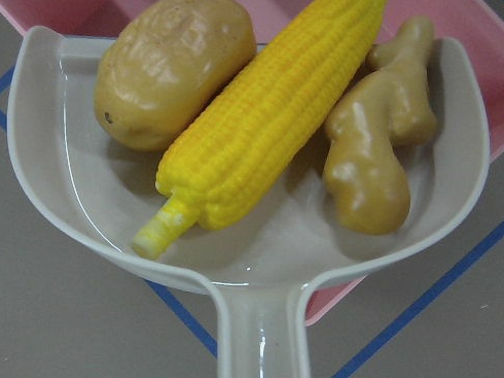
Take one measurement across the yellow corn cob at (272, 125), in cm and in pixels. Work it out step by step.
True span: about 4.3 cm
Edge pixels: (230, 85), (299, 151)
Apparent span = sqrt((299 - 230)^2 + (151 - 85)^2) = 95 px
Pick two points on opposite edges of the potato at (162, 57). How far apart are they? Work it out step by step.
True span: about 5.0 cm
Edge pixels: (127, 25), (208, 101)
Apparent span = sqrt((208 - 127)^2 + (101 - 25)^2) = 111 px
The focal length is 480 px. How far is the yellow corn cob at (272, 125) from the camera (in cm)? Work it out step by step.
Depth = focal length * true span / apparent span = 480 * 4.3 / 95 = 21.7 cm
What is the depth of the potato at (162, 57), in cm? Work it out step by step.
Depth = focal length * true span / apparent span = 480 * 5.0 / 111 = 21.6 cm
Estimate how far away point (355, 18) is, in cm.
22.6
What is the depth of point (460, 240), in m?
0.41
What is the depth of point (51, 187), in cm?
21.2
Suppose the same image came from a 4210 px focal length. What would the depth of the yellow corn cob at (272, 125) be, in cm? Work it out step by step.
Depth = focal length * true span / apparent span = 4210 * 4.3 / 95 = 190.6 cm
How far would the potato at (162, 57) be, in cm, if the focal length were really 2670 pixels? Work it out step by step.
Depth = focal length * true span / apparent span = 2670 * 5.0 / 111 = 120.3 cm
